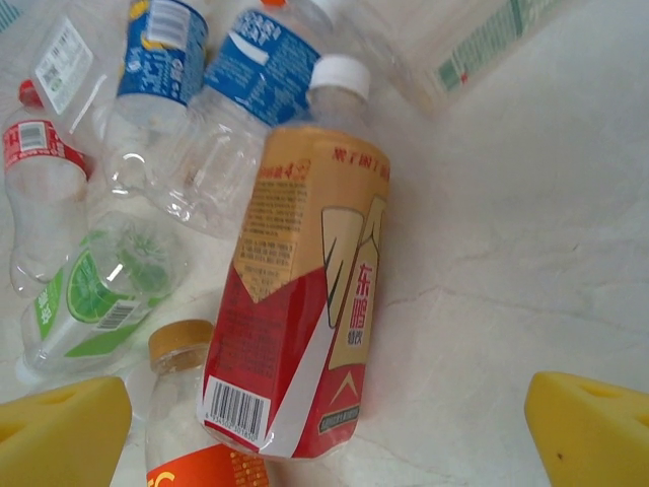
Suppose a straight sweep across the picture passes the blue-capped bottle at 163,68 and then the white cap at 337,70. Does it end on the right or left side?
Options: left | right
right

If the camera image is displayed rotated a half-turn, which side, right or left, would the white cap at 337,70 be on relative to the blue-capped bottle at 163,68?
Options: right | left
left

